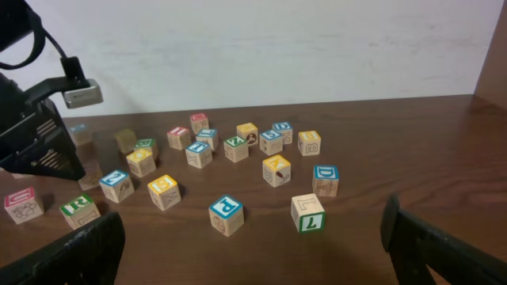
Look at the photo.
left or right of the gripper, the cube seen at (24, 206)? Left.
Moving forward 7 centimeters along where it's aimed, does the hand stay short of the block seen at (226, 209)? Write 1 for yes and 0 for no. 1
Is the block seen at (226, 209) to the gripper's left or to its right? Left.
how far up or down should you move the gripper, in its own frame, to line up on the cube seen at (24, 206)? Down 14.0 centimeters.
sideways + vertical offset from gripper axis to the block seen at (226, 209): Left 3.0 centimeters, then down 12.2 centimeters.
